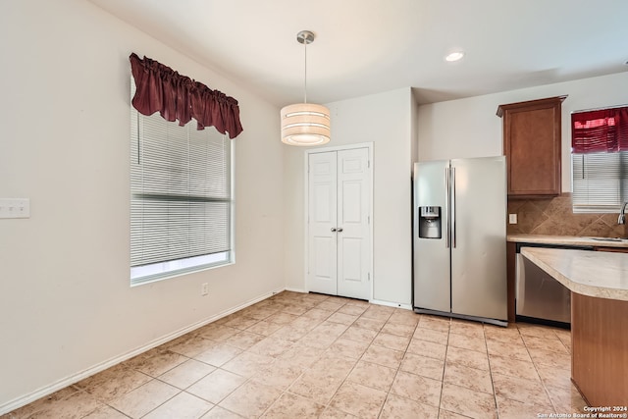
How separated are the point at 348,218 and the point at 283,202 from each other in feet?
3.53

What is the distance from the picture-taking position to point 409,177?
11.4 feet

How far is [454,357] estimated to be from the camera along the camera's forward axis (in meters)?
2.30

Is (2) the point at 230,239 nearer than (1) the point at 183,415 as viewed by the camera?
No

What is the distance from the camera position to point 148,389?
189 cm

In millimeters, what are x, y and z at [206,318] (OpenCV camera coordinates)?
(-1140, 1155, 2992)

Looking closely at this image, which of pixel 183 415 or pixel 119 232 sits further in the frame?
pixel 119 232

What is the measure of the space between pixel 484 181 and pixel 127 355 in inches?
146

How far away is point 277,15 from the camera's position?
2199 millimetres

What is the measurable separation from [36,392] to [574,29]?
478 centimetres

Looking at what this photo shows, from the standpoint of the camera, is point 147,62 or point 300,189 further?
point 300,189

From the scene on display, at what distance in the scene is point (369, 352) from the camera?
2.39 meters

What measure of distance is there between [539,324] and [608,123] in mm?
2398

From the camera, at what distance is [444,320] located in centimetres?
313

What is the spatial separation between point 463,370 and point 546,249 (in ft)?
3.50

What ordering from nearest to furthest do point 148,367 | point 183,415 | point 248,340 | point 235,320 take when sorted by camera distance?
point 183,415 → point 148,367 → point 248,340 → point 235,320

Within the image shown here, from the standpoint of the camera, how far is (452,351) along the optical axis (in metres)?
2.40

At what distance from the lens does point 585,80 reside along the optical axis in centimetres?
328

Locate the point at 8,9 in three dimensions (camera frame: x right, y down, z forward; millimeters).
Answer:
(-1855, -1215, 1712)

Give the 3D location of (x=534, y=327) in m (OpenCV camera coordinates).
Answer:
(2.27, 1.21, 2.91)

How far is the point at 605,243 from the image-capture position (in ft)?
8.75

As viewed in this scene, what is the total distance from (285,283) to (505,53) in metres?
3.86

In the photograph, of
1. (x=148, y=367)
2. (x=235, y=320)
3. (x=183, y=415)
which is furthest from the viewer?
(x=235, y=320)
